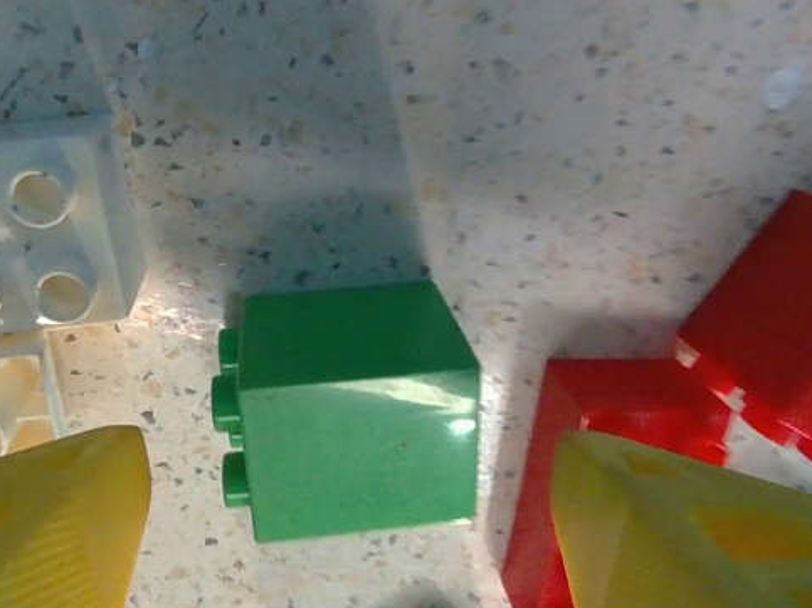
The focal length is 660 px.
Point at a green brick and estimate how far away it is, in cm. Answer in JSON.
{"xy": [350, 408], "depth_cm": 10.2}
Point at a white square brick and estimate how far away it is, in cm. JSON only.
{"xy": [12, 235], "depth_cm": 9.9}
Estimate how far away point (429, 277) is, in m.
0.131
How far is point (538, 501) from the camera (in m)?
0.142
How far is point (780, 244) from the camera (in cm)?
12.9
